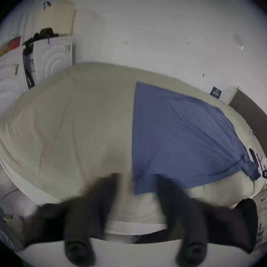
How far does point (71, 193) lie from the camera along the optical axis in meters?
0.14

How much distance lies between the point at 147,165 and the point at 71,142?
18.9 cm

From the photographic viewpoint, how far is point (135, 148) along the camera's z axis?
0.23m

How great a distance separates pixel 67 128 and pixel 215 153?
1.577 feet

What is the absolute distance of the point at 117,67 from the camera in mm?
811

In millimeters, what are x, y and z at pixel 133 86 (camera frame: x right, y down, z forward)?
(-2, -236, 466)

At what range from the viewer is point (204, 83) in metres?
0.92

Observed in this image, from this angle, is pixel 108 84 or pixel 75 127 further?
pixel 108 84

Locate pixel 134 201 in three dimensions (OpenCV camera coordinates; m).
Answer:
(0.001, 0.126, 0.156)

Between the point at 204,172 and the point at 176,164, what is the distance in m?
0.10

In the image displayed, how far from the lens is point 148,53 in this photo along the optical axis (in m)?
0.82

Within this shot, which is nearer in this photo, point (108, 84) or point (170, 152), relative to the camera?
point (170, 152)

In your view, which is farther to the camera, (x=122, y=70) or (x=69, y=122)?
(x=122, y=70)

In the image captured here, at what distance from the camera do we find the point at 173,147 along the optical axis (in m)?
0.26

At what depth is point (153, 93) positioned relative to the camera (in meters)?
0.45

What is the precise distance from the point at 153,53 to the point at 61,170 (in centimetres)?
119.9

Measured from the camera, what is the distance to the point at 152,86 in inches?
20.11
